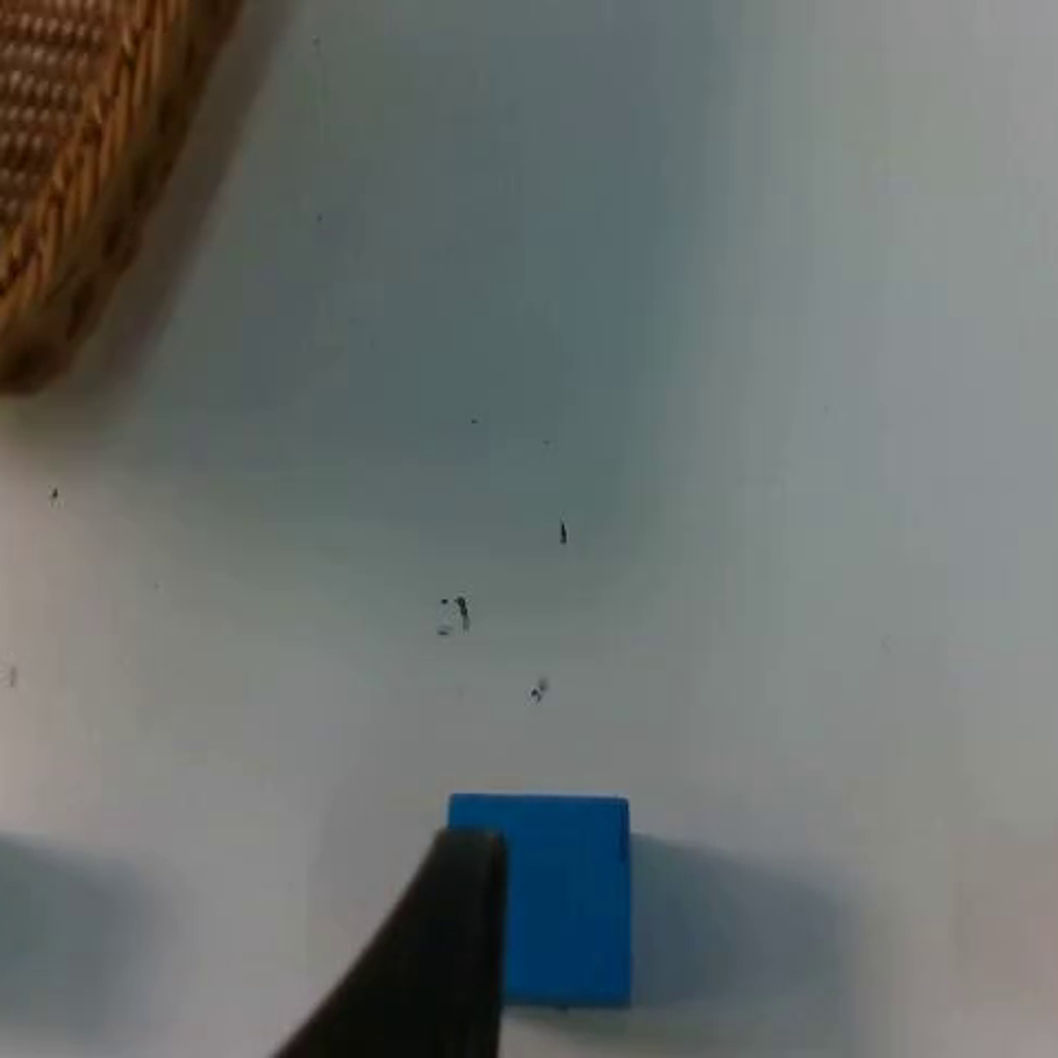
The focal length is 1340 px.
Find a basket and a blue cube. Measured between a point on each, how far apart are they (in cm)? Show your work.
Basket: at (18, 122), depth ≈ 51.8 cm
Blue cube: at (567, 843), depth ≈ 35.6 cm
Offset across the image ≈ 32.0 cm
Depth offset = 51.8 - 35.6 = 16.2 cm
Straight-line distance = sqrt(offset across the image^2 + depth offset^2) = sqrt(32.0^2 + 16.2^2) = 35.9 cm
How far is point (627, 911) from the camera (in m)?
0.35
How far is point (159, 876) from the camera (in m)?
0.41
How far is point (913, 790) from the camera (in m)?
0.40
